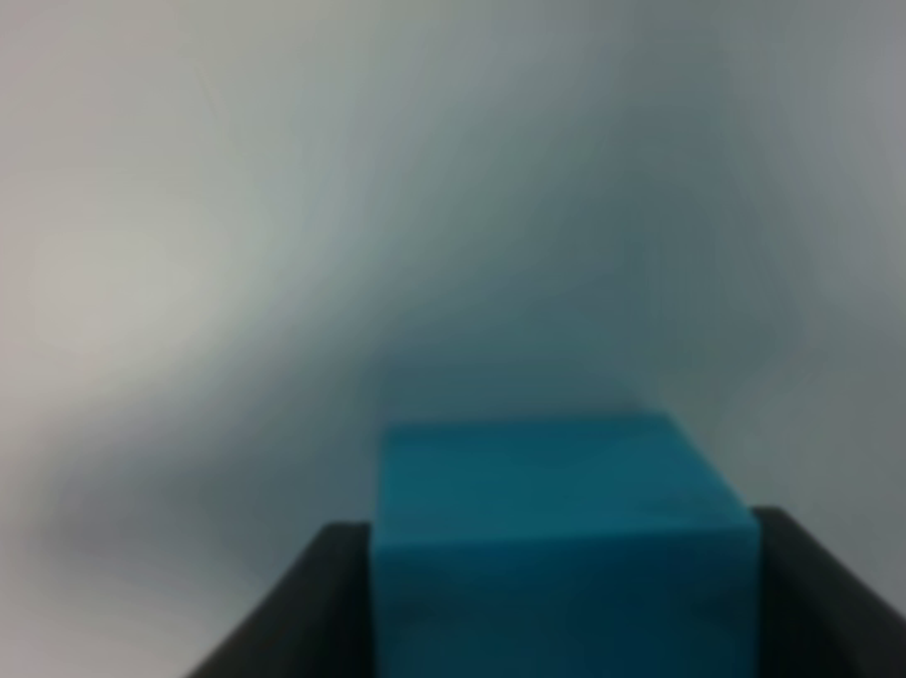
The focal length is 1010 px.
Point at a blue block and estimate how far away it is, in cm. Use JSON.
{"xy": [565, 564], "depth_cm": 10.2}
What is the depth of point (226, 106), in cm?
12.4
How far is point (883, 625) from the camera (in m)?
0.09
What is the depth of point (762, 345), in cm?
13.9
